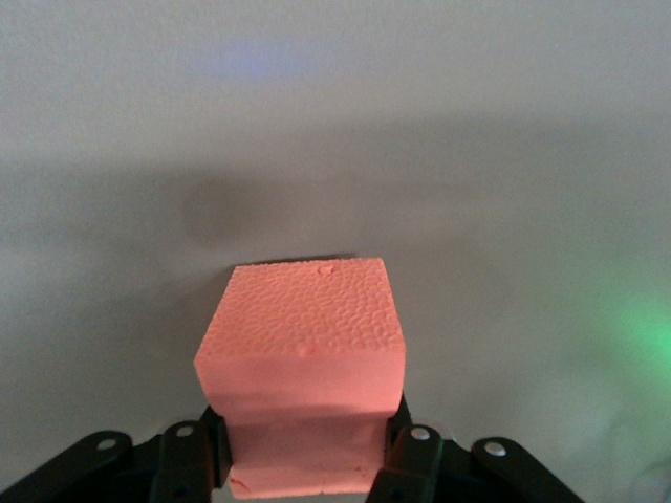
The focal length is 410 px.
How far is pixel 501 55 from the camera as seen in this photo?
15.5 cm

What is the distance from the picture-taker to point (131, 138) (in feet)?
0.47

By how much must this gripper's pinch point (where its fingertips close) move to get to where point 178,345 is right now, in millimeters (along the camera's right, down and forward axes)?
(-62, -22, 20)

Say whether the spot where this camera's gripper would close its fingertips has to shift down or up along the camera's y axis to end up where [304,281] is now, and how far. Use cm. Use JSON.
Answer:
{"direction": "up", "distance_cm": 5.3}

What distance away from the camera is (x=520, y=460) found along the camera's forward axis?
103mm

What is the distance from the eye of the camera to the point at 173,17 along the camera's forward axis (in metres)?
0.13

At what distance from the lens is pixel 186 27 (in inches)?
5.21

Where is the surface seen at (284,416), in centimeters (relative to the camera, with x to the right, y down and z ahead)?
(-1.6, 4.8, 12.1)

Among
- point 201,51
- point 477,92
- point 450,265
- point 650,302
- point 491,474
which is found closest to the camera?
point 491,474

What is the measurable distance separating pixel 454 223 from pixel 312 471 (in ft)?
0.38

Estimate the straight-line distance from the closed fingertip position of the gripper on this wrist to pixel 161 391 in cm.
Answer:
8.0

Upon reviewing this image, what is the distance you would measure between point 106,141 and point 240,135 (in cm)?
4.7

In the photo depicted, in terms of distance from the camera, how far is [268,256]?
17.3 centimetres

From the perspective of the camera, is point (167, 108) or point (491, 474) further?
point (167, 108)

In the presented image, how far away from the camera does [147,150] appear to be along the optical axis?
0.15 meters

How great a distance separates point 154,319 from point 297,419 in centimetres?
8.9

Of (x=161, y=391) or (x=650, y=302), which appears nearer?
(x=161, y=391)

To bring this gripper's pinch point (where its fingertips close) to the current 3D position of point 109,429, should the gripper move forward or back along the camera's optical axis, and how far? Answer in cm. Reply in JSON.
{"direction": "forward", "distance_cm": 3.2}

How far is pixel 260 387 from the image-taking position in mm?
116

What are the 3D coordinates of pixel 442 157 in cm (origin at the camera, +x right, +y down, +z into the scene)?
(4.3, -4.1, 16.9)

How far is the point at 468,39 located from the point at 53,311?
0.20 meters

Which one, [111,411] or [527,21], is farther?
[111,411]

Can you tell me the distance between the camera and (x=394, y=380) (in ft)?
0.39

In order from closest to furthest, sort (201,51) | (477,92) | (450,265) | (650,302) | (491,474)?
1. (491,474)
2. (201,51)
3. (477,92)
4. (450,265)
5. (650,302)

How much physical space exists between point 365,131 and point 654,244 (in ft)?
0.56

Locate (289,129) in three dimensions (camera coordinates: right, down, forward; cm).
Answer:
(-1.8, -4.8, 15.2)

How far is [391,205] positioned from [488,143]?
0.05 m
